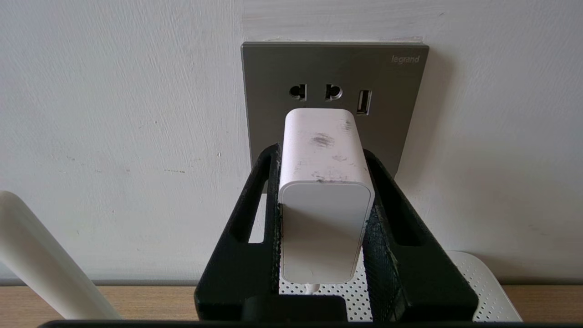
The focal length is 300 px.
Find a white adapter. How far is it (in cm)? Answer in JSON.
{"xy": [325, 182], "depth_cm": 8.8}
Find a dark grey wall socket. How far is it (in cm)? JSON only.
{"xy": [387, 91], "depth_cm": 14.5}
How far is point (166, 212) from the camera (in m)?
0.201
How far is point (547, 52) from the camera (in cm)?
13.8
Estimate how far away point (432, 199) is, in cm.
19.0
